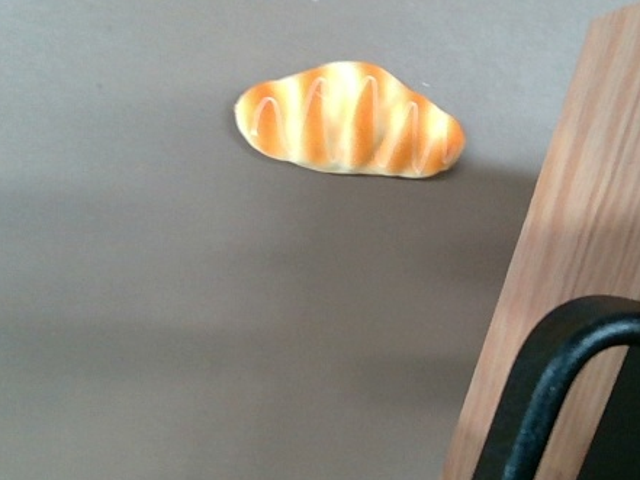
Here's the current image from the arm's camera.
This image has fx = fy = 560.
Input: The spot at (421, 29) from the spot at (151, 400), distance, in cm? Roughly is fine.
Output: ~29 cm
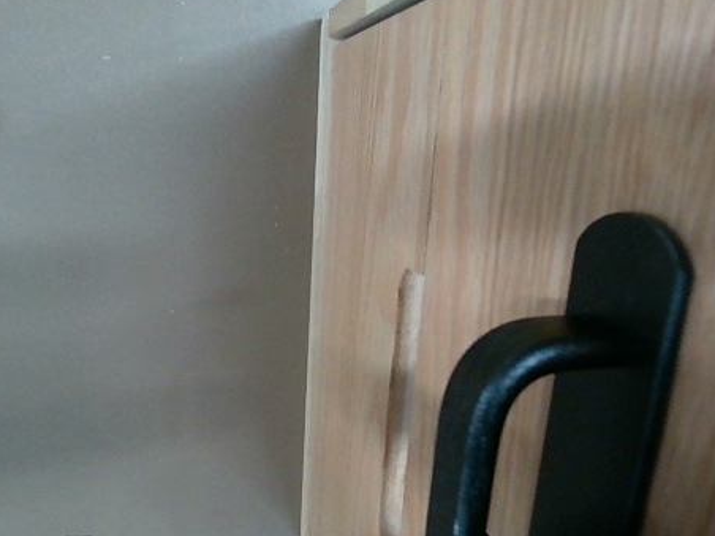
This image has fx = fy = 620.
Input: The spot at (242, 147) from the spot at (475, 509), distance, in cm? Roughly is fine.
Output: ~27 cm
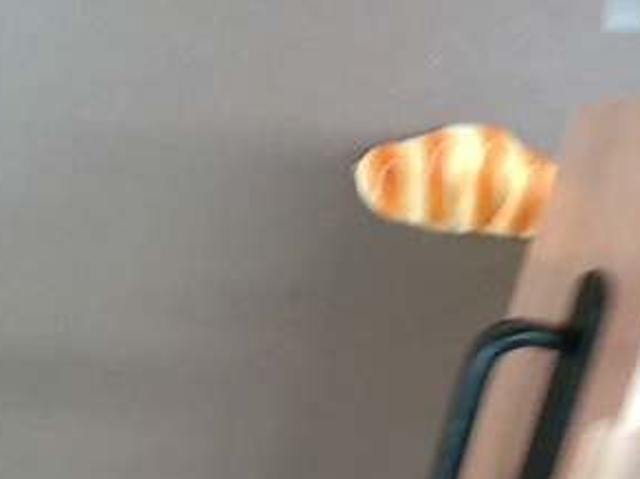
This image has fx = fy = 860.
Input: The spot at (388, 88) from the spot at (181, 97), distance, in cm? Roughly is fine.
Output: ~12 cm
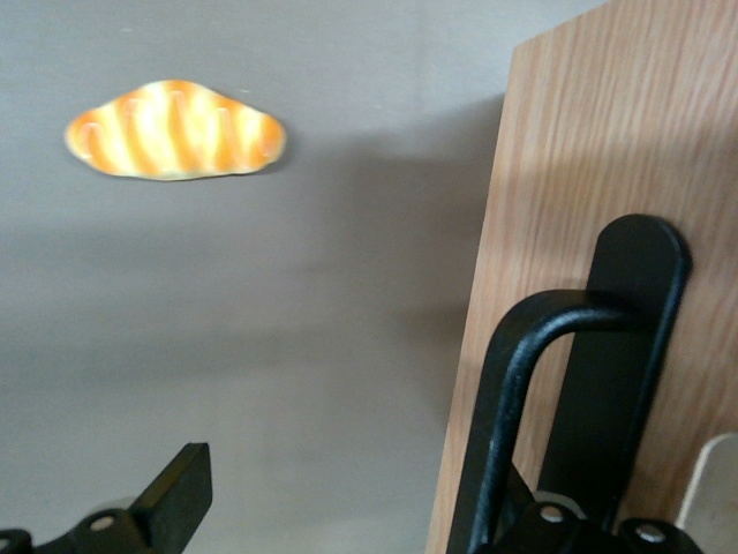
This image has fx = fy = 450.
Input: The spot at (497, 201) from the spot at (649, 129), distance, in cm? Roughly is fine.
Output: ~8 cm
